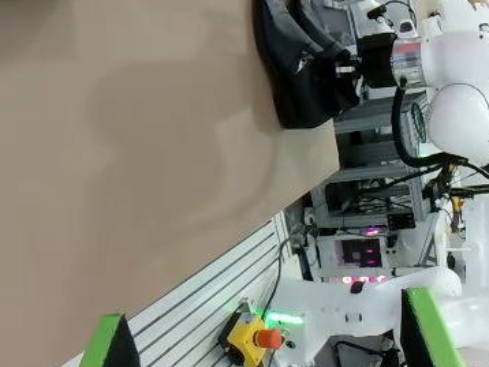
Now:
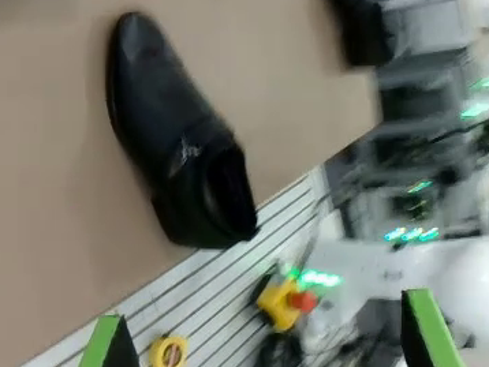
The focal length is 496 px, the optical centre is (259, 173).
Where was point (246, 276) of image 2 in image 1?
[215, 316]
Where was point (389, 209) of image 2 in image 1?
[341, 256]
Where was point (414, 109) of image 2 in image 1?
[369, 154]
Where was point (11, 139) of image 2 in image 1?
[14, 175]
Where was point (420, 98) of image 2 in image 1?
[374, 143]
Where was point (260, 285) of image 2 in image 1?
[229, 324]
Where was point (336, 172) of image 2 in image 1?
[294, 218]
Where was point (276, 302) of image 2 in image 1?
[246, 339]
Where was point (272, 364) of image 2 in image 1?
out of view
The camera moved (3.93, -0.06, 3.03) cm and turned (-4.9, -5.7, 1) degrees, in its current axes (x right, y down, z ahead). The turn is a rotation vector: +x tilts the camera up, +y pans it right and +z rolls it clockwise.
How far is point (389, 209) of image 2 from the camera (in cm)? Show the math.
Match in image 1: (341, 256)
Lens distortion: small
Without the rotation = (341, 256) rotated by (4.9, 5.7, -1) degrees = (393, 212)
Disparity in x = 393 - 389 = 4 px, too small to triangulate
Depth by eye ~ 288.8 cm
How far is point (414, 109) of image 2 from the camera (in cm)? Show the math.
Match in image 1: (369, 154)
Lens distortion: too large to triangulate
Depth by eye ~ 278.2 cm
